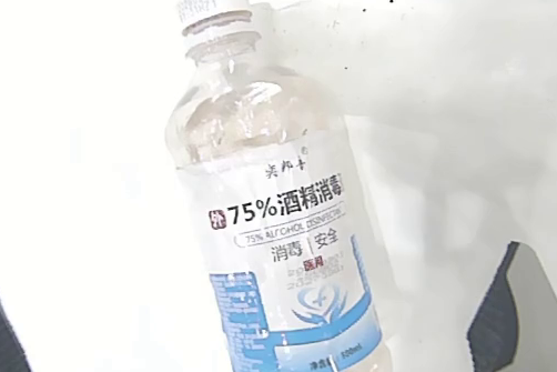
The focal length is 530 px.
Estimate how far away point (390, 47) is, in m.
0.229
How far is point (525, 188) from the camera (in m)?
0.230
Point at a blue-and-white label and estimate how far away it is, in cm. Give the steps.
Location: (276, 214)
Edges: (212, 284), (357, 245)
Size in the image = √((357 − 212)² + (284 − 245)²) = 150 px
True size ≈ 5.7 cm
Distance from the camera = focal length × true size / size in the image = 530 × 5.7 / 150 = 20.1 cm
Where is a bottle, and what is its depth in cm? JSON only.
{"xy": [256, 141], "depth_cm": 18.6}
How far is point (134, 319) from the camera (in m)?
0.284
